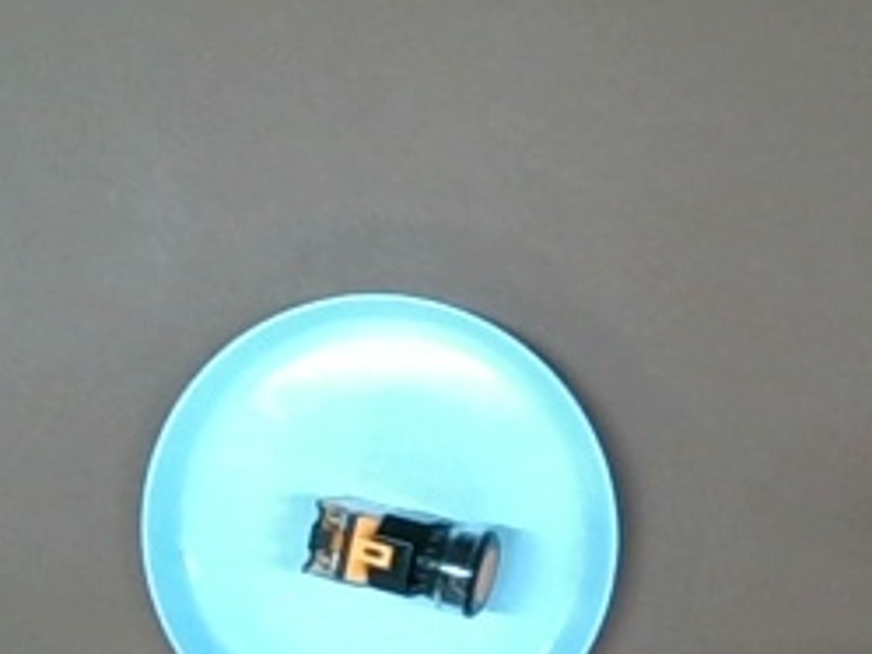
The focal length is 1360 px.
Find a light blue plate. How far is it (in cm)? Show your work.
Position in the image: (411, 403)
Edges: (145, 531), (618, 531)
Size in pixels = 618 − 145 = 473 px
Physical size ≈ 18.7 cm
Depth = focal length × physical size ÷ size in pixels = 1360 × 18.7 ÷ 473 = 53.8 cm
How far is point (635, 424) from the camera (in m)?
0.54
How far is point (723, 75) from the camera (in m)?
0.52
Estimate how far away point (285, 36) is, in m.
0.53
